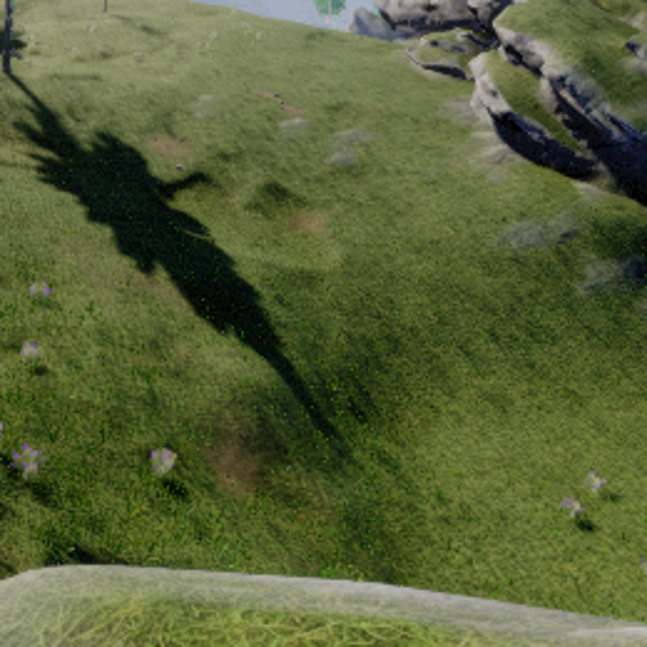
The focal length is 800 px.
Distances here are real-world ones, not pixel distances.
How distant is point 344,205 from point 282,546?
17.8 metres

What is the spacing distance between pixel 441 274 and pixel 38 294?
50.7 ft

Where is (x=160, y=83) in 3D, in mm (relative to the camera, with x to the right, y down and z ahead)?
(-8470, -12485, 39521)

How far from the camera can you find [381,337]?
29.3 m

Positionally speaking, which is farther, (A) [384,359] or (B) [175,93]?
(B) [175,93]

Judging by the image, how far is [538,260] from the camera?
1284 inches

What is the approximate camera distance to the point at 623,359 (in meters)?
30.3

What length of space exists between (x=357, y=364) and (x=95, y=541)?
12.8 metres

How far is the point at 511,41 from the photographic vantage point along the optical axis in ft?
127

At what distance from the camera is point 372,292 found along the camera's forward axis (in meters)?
30.8

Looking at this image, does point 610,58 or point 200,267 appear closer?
point 200,267

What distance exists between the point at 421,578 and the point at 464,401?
7.29m

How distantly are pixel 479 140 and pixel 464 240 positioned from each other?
7909 millimetres

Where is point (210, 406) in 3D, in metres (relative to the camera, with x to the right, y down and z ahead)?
(-3.06, 2.03, 22.44)

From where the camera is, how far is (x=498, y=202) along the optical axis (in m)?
34.6

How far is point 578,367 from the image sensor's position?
2978 centimetres

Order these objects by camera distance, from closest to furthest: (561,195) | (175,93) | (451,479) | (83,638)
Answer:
1. (83,638)
2. (451,479)
3. (561,195)
4. (175,93)

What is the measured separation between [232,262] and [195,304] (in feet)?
10.5

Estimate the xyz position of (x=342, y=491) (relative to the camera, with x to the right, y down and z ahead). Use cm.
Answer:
(49, 422, 2282)

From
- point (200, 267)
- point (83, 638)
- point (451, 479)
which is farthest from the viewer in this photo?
point (200, 267)

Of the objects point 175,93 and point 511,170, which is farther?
point 175,93

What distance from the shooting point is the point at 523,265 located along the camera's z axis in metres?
32.5

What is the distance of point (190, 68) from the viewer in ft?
139
